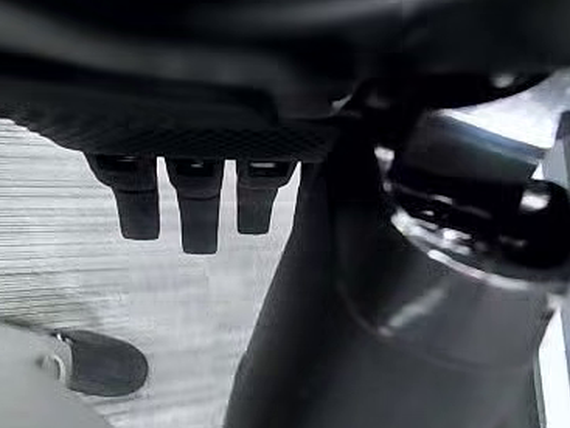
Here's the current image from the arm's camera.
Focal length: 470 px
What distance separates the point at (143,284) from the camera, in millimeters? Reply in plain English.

561 millimetres or so.

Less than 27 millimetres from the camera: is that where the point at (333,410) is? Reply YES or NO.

NO

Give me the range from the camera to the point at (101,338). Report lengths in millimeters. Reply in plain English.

519 millimetres.

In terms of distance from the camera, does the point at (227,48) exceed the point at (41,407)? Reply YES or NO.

NO

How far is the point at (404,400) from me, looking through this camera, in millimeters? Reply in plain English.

It's 61 millimetres away.

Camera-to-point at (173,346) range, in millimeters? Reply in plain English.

Roughly 566 millimetres.

